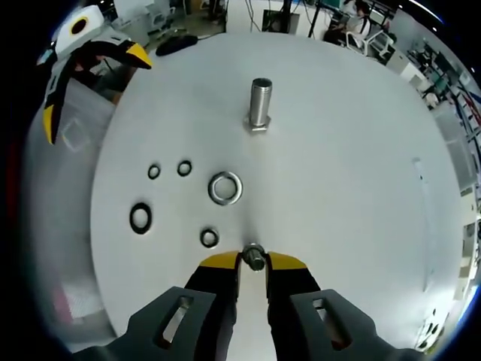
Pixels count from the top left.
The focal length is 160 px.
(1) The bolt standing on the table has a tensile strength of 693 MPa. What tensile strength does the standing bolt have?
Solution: The standing bolt has a tensile strength of 693 MPa.
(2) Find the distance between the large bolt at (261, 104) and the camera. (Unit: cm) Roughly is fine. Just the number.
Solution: 14
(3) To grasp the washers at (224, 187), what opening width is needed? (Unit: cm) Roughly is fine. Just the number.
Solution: 3
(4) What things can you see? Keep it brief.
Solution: metal bolt, rings, small metal piece, pale table, gripper fingers, another gripper
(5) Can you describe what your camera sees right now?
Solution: I'm looking down at a pale round-edged table with a metal bolt standing on it and several rings lying flat, most of them dark and one silver. My black gripper fingers with yellow tips are at the bottom, at a small metal piece. Around the table there's a cluttered room, with another black and yellow gripper at the upper left.
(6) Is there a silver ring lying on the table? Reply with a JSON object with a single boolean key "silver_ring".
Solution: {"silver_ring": true}
